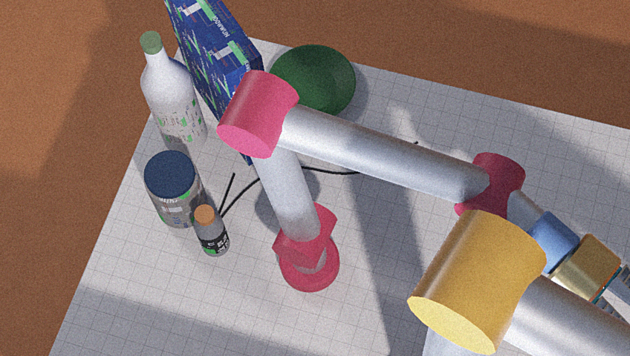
* **the jar near [174, 188] → the box near [213, 50] length:** 0.2 m.
* **the plate near [318, 77] camera range:** 1.8 m.
* **pixel [396, 326] observed depth:** 1.6 m.
* **lens-to-jar near [174, 188] distance:** 1.6 m.
* **depth to the bottle near [171, 98]:** 1.6 m.
* **the box near [213, 50] observed depth:** 1.5 m.
* **range offset pixel [400, 50] behind pixel [335, 222]:** 1.0 m.
* **pixel [605, 138] camera distance:** 1.7 m.
